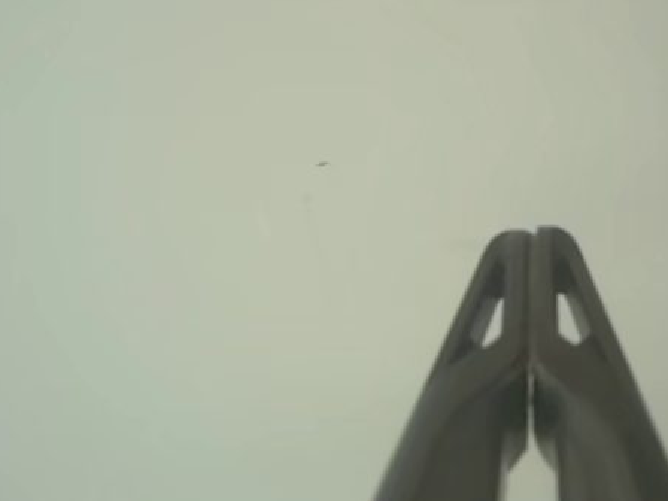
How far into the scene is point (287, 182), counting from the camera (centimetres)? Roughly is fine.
61 cm from the camera.
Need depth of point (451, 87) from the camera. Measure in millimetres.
Close to 564 mm.
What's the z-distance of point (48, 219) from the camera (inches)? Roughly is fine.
Roughly 26 in from the viewpoint.
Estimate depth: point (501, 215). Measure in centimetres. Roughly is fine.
Point (501, 215) sits about 60 cm away.
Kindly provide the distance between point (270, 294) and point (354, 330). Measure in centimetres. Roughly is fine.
Roughly 7 cm in a straight line.
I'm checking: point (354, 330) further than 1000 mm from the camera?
No
